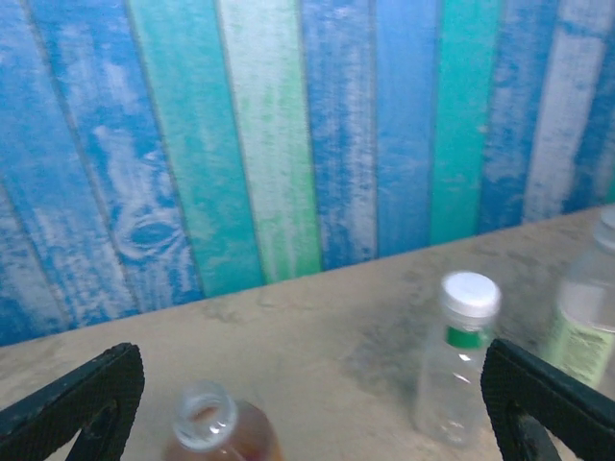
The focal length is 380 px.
the depth at the green-banded bottle @ (460, 355)? Answer in mm. Digits only.
290

The labelled bottle @ (584, 317) and the uncapped amber bottle @ (208, 428): which one is nearer to the camera?
uncapped amber bottle

is point (448, 179) behind point (101, 185) depth-wise
Return a boolean.
True

How much more remote from the camera is point (423, 110) than point (20, 417)? Answer in mm. Digits only.
479

Work out how far point (398, 232) is from the camera's viewpoint. Answer in mm. Digits only.
620

From the camera, how far is point (188, 137)? Answer in mm. Digits only.
475

In this picture, how far from the camera is point (264, 212)? Answer in mm. Digits only.
545

